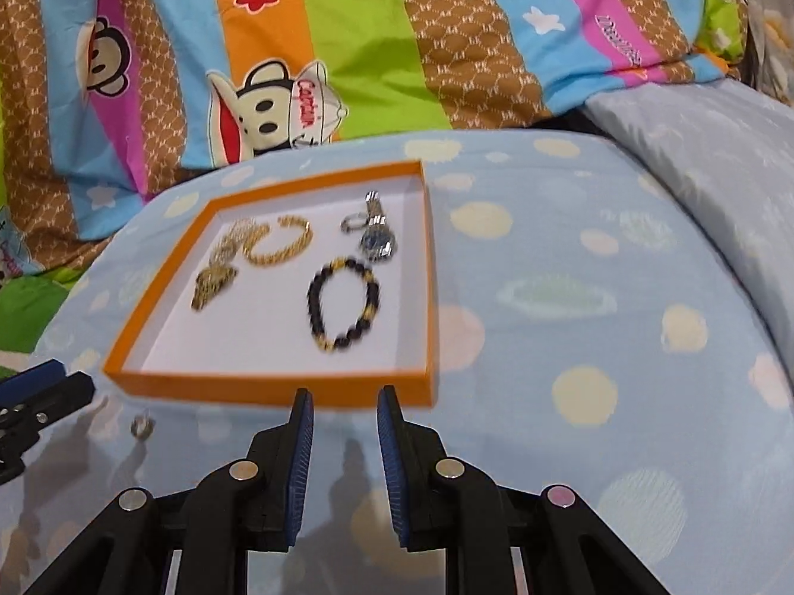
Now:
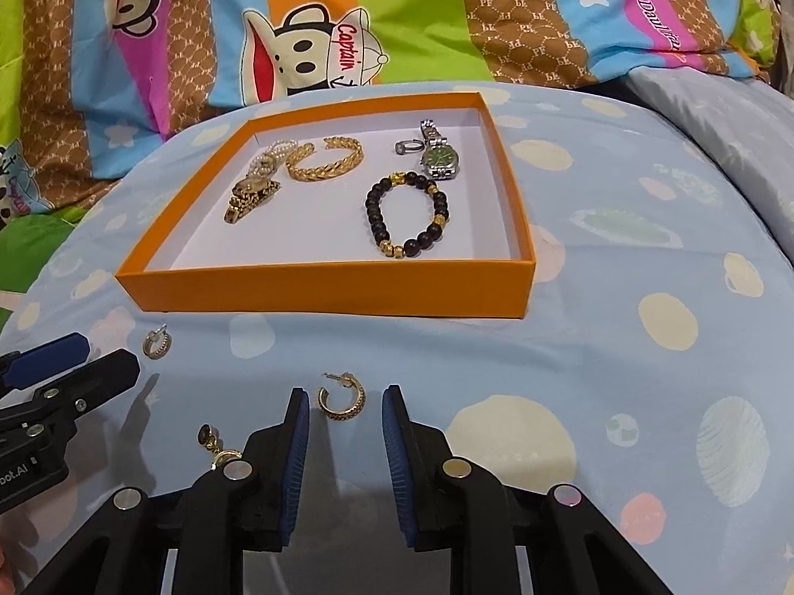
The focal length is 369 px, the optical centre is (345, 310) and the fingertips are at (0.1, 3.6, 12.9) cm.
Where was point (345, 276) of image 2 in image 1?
[280, 383]
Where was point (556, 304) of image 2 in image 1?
[468, 391]
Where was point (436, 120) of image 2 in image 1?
[381, 190]
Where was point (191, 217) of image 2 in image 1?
[162, 307]
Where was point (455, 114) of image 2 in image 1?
[400, 183]
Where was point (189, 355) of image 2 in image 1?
[168, 438]
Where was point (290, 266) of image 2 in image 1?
[231, 378]
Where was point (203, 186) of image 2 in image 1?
[173, 272]
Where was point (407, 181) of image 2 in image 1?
[347, 267]
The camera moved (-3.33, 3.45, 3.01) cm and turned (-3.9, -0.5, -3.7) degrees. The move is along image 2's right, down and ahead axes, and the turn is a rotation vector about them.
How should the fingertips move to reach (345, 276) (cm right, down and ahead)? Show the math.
In image 1: (280, 383)
Lens distortion: small
With the camera's turn undone = (280, 383) rotated by (3.9, 0.5, 3.7) degrees = (280, 353)
Parallax in y = 353 - 276 = 77 px
Pixels from centre = 353 - 310 = 43 px
Depth = (focal length · move down - pixels from centre · move ahead) / parallax = (369 · 3.45 - 43 · 3.01) / 77 = (1273.05 - 129.43) / 77 = 1143.62 / 77 = 14.9 cm
Right of the camera = (x - centre x) · depth / focal length = (345 - 345) · 14.9 / 369 = 0.0 cm
Down from the camera = (y - centre y) · depth / focal length = (276 - 310) · 14.9 / 369 = -1.4 cm
Offset = (right, down, depth) - fingertips = (0.0, -1.4, 14.9) - (0.1, 3.6, 12.9) = (-0.1, -5.0, 2.0) cm
Between the fingers? no
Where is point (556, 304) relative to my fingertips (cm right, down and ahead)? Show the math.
In image 1: (468, 391)
Lens distortion: too large to triangulate
Estimated depth ≈ 14.2 cm
Right of the camera ≈ 9.2 cm
Down from the camera ≈ -0.3 cm
Offset = (right, down, depth) - fingertips = (9.2, -0.3, 14.2) - (0.1, 3.6, 12.9) = (9.1, -3.9, 1.3) cm
Between the fingers? no
